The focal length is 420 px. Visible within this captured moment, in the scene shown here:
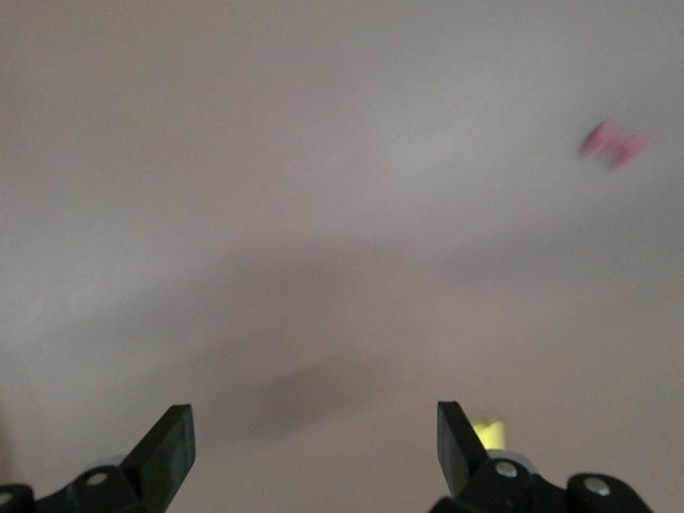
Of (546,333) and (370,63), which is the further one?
(546,333)

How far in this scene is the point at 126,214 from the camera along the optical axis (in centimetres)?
29.0

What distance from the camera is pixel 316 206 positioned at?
0.942ft

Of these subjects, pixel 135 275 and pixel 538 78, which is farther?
pixel 135 275

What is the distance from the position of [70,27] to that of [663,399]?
491 mm

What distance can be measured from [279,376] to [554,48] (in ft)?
0.965

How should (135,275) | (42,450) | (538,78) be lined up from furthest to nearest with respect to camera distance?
1. (42,450)
2. (135,275)
3. (538,78)

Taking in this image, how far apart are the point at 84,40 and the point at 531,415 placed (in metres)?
0.409

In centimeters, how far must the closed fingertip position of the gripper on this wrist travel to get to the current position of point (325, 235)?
14.7

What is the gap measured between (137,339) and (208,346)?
0.053 meters

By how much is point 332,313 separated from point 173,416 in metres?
0.169

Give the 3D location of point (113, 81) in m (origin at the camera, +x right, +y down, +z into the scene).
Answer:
(-0.156, -0.120, 0.278)

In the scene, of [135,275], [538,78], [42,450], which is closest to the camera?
[538,78]

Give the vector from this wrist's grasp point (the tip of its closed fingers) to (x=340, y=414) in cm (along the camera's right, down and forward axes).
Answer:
(0.8, 5.6, 14.3)

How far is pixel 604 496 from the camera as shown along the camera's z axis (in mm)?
91

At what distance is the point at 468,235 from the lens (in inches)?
11.33

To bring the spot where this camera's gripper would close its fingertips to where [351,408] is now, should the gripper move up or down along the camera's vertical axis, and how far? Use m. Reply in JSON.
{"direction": "down", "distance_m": 0.052}

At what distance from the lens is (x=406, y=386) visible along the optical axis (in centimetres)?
30.3

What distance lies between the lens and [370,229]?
288mm

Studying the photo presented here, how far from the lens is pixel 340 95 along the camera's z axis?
0.277m

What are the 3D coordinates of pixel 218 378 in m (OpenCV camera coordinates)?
(-0.093, 0.089, 0.305)

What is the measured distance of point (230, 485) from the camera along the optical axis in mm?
316

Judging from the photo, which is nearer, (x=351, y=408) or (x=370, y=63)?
(x=370, y=63)

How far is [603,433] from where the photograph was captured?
0.305 m

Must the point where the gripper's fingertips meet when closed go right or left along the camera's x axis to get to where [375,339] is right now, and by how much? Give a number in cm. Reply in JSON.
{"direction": "right", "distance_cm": 3.3}

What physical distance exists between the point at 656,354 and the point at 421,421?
0.580ft

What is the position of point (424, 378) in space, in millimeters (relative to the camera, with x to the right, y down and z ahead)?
(59, 88, 302)
